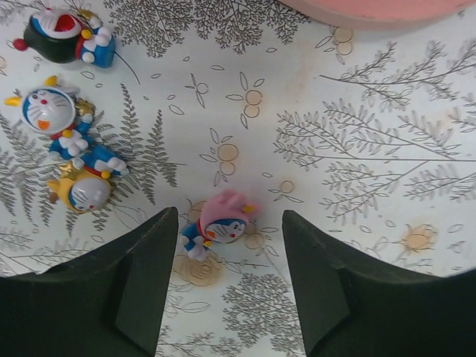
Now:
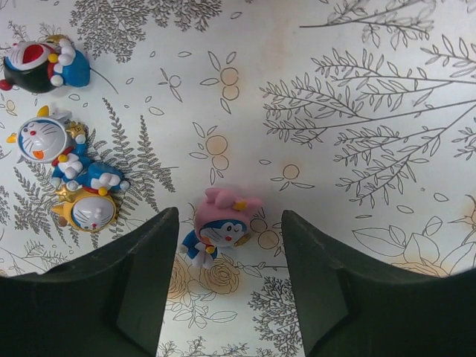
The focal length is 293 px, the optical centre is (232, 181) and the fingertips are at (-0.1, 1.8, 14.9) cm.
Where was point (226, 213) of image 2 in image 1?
[234, 213]
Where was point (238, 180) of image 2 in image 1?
[239, 186]
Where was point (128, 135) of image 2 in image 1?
[140, 125]
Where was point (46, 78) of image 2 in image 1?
[72, 51]
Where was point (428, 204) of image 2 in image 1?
[381, 227]
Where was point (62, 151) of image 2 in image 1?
[68, 126]
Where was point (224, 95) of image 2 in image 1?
[245, 112]
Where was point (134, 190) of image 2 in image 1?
[132, 178]
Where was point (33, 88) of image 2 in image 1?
[50, 55]
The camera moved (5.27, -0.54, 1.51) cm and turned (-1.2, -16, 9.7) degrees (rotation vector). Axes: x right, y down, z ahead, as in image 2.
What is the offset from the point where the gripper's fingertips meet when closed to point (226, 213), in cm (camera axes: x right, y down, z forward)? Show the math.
Same point in image 1: (234, 213)
Lens distortion: small
With the camera's turn undone = (234, 213) rotated by (1.2, 16, -9.7) degrees = (323, 200)
Disparity in x = 323 - 226 = 97 px
Pixels from centre = 323 - 232 = 91 px
Depth = (focal length × move right - pixels from centre × move ahead) / disparity = (293 × 5.27 - 91 × 1.51) / 97 = (1544.11 - 137.41) / 97 = 1406.7 / 97 = 14.5 cm
Right of the camera = (x - centre x) × depth / focal length = (226 - 232) × 14.5 / 293 = -0.3 cm
Down from the camera = (y - centre y) × depth / focal length = (213 - 181) × 14.5 / 293 = 1.6 cm
Offset = (right, down, depth) - fingertips = (-0.3, 1.6, 14.5) - (-0.1, 1.8, 14.9) = (-0.2, -0.2, -0.4) cm
Between the fingers? yes
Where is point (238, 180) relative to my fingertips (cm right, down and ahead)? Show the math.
Same point in image 1: (239, 186)
Lens distortion: small
With the camera's turn undone = (239, 186) rotated by (1.2, 16, -9.7) degrees = (323, 171)
Disparity in x = 323 - 238 = 85 px
Pixels from centre = 323 - 232 = 91 px
Depth = (focal length × move right - pixels from centre × move ahead) / disparity = (293 × 5.27 - 91 × 1.51) / 85 = (1544.11 - 137.41) / 85 = 1406.7 / 85 = 16.5 cm
Right of the camera = (x - centre x) × depth / focal length = (238 - 232) × 16.5 / 293 = 0.3 cm
Down from the camera = (y - centre y) × depth / focal length = (180 - 181) × 16.5 / 293 = -0.1 cm
Offset = (right, down, depth) - fingertips = (0.3, -0.1, 16.5) - (-0.1, 1.8, 14.9) = (0.4, -1.9, 1.6) cm
Between the fingers? no
